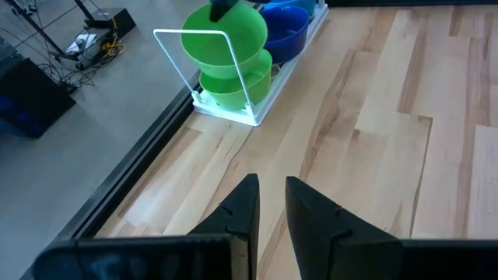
- What's the straight-line gap from fingertip to the rack at (250,116) (centimetres)? Answer in JSON.
- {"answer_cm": 28}
- What horizontal-and-vertical displacement aligns the gripper with the top green bowl at (243,23) (centimetres)? Answer in JSON. Positive means right and up.
- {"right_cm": -2, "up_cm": 9}
- How much lateral travel brings the tool tip in line with the blue bowl at (285,19) (centimetres)? Answer in JSON. Use signs: + is right.
- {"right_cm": 5}
- image from the wrist: is it up or down to get on the blue bowl at (285,19)
Answer in JSON.
- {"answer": "up"}
